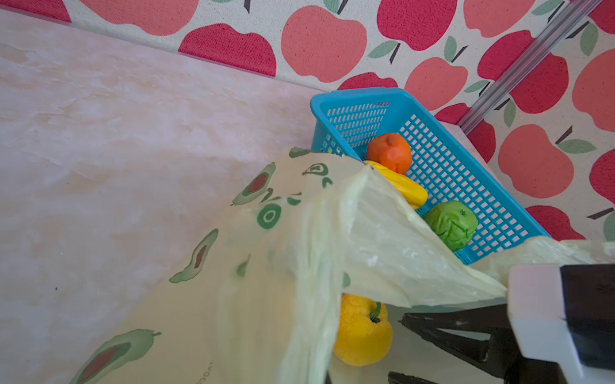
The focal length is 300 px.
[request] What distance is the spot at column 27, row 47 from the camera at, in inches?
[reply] 14.3
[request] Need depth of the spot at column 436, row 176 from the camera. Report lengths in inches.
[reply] 20.0
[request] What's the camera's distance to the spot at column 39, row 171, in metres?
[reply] 0.285
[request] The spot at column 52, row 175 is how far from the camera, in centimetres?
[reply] 28.8
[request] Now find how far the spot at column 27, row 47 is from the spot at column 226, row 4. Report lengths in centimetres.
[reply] 27.7
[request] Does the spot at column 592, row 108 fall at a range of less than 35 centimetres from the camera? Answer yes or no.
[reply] No
